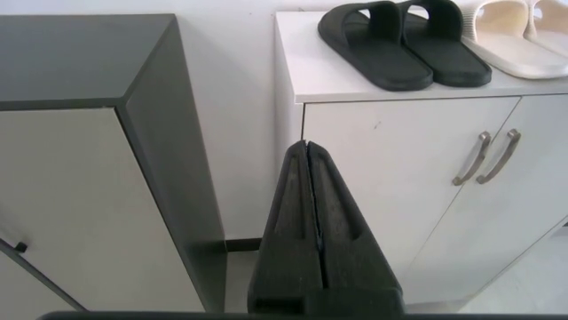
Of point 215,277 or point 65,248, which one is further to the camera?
point 215,277

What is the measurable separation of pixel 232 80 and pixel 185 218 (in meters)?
0.295

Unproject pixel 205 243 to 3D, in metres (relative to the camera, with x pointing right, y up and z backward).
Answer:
(-0.175, -0.180, -0.657)

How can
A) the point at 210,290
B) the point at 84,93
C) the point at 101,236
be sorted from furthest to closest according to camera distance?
the point at 210,290, the point at 101,236, the point at 84,93

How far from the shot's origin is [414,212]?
1.606 feet

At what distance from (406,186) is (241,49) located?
392mm

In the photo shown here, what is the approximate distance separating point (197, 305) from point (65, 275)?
25.9 cm

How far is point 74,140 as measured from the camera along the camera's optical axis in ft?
1.196

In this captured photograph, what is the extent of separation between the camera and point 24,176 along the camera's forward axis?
0.392 meters

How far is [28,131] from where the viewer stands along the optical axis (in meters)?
0.351

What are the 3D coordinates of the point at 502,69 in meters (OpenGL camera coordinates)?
(0.306, 0.130, -0.398)

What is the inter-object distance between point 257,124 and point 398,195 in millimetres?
364

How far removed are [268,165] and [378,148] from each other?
0.407 metres

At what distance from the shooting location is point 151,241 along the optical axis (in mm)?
490

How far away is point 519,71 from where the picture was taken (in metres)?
0.382

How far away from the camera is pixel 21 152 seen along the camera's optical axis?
0.369m

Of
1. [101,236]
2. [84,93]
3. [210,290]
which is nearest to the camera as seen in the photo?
[84,93]

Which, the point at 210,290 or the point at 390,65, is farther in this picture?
the point at 210,290

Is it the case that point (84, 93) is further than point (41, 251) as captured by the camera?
No

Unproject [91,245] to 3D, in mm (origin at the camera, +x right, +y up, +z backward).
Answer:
(-324, -139, -487)

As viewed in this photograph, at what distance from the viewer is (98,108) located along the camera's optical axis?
335 mm

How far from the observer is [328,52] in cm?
41.7

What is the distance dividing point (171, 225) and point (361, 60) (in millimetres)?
378
